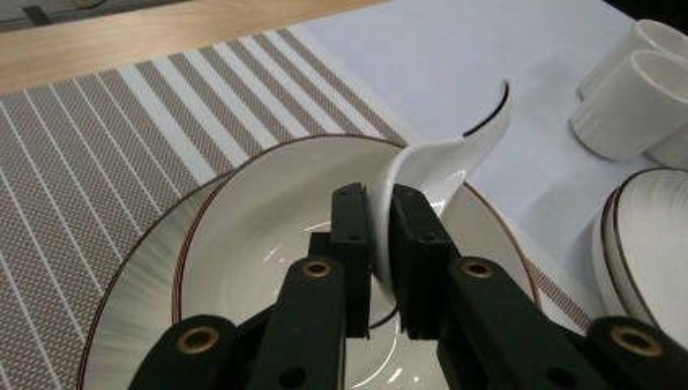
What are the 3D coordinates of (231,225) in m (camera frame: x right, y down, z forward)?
(-0.040, 0.011, 0.124)

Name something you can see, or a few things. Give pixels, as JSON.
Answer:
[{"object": "spoon", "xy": [442, 160]}, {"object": "bowl", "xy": [244, 251]}]

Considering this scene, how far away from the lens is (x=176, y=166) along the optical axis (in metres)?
0.20

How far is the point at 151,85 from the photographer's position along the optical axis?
229 mm

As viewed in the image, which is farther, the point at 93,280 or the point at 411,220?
the point at 93,280

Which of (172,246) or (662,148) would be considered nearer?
(172,246)

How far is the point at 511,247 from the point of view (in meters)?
0.13

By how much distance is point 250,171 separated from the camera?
0.401 feet

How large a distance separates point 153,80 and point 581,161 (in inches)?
12.96

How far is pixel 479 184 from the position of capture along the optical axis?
245mm

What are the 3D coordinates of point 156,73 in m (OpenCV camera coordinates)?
(-0.126, -0.081, 0.235)

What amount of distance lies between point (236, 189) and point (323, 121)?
0.449 ft

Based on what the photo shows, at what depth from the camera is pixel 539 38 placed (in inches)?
15.67

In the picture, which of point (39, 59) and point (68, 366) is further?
point (39, 59)

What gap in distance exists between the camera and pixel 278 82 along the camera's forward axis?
0.26 meters

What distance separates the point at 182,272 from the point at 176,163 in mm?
126

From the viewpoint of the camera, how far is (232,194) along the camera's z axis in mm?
119

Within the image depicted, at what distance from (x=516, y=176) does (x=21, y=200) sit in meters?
0.30
